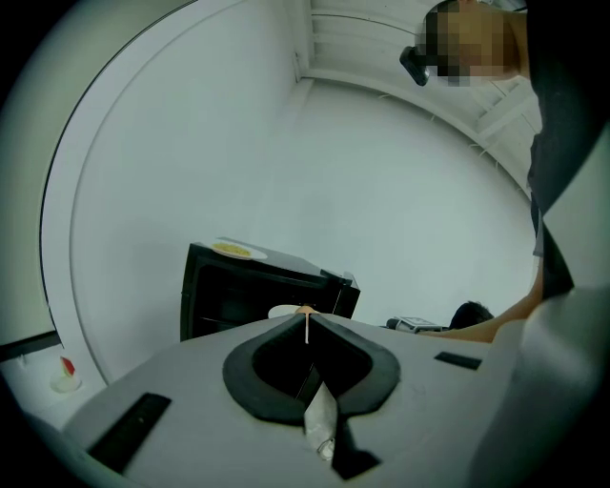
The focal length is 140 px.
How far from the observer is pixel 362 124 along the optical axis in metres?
1.01

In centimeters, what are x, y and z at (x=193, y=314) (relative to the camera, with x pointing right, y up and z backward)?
(-24.8, -15.7, -25.1)

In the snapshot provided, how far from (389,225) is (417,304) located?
2.321 feet

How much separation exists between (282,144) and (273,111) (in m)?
0.28

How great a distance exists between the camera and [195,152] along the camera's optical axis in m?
0.48

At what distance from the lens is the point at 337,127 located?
3.340 feet

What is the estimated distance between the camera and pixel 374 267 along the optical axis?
3.245ft

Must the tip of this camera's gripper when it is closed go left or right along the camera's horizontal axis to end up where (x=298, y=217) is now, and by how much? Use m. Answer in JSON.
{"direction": "left", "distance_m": 0.056}

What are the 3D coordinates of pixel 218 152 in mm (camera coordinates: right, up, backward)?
(-446, 465, -604)

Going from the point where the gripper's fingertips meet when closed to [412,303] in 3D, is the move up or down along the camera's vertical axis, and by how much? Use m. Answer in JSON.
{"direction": "down", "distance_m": 0.438}

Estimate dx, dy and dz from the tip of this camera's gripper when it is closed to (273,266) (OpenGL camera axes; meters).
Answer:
(-0.081, 0.001, -0.207)

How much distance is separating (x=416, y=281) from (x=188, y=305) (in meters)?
1.36

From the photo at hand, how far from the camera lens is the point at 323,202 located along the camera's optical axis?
1017 mm

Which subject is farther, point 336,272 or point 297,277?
point 336,272

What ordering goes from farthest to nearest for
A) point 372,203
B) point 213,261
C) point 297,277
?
point 372,203, point 297,277, point 213,261

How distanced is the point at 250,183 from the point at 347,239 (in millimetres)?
836

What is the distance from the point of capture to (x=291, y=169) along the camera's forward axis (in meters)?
1.03

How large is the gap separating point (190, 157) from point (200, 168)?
0.07 metres

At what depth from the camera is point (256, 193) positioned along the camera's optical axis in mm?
1042

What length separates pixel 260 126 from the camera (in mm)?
830

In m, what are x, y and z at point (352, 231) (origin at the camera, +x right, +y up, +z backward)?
(0.335, 0.087, -1.002)

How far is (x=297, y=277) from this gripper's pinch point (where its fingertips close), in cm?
23.4

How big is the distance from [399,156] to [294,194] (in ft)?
3.13

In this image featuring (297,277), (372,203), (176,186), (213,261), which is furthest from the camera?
(372,203)

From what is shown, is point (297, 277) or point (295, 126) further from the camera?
point (295, 126)

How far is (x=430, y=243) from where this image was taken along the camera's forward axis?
960 millimetres
